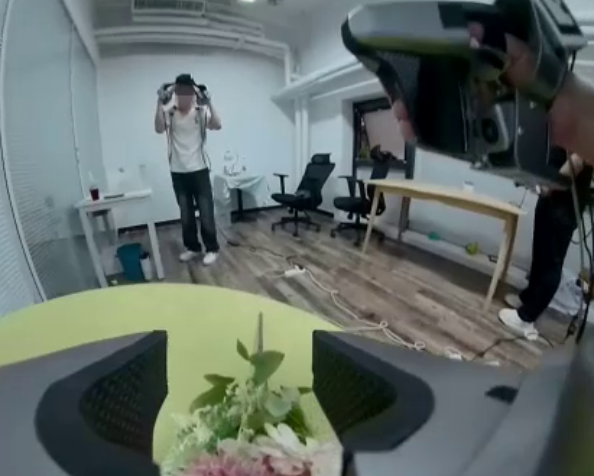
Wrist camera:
1. What's the depth to the person @ 188,161 in m?
Roughly 1.56m.
2. Find the depth of point 117,264. In m, please.
About 1.48m.
3. Determine the distance from the person @ 188,161 to the small white table @ 125,198. In m, please.
Looks like 0.60m.
4. Say the depth of the small white table @ 125,198. In m, please.
That's 1.23m.
5. Work out whether point 263,262 or point 217,211 is the more distant one.
Point 217,211 is further away.
